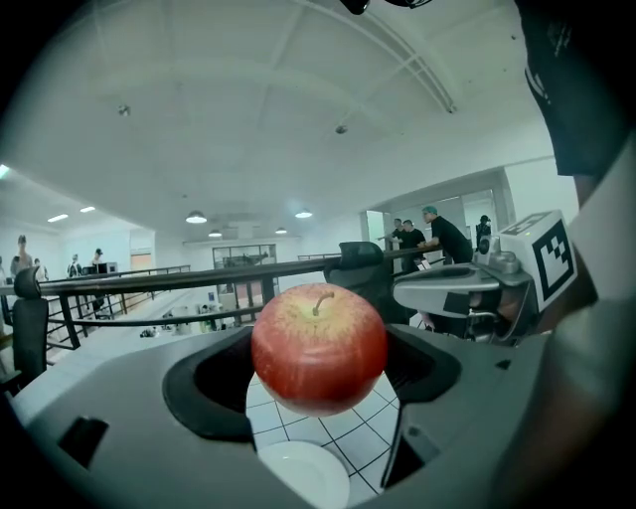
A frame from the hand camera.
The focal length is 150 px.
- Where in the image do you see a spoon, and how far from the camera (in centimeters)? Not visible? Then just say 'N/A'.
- N/A
- Tell me if the spot at pixel x=437, y=177 is nearer to the camera than 400 centimetres.
- yes
- Check whether the apple located at x=319, y=345 lies at a greater depth than the spot at pixel x=452, y=214. Not visible? Then just say 'N/A'.
- no
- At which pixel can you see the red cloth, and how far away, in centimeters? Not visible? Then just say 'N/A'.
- N/A
- Between the spot at pixel x=420, y=193 and the spot at pixel x=326, y=151, what's the distance? Tell me briefly.
- About 251 centimetres apart.
